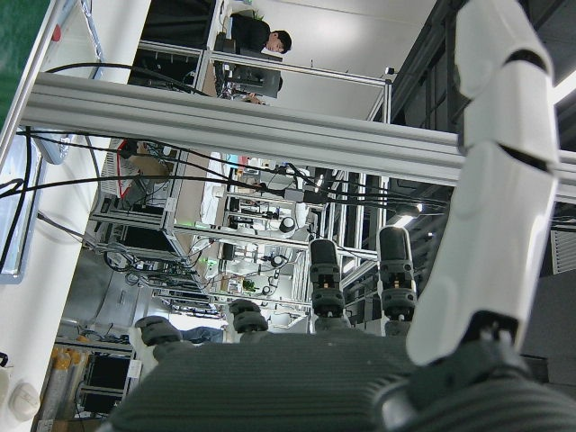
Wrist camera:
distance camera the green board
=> 31.7cm
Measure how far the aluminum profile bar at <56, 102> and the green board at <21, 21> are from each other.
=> 16.5cm
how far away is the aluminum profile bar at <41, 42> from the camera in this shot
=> 35.0cm
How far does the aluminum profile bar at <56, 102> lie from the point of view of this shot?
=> 47.0cm
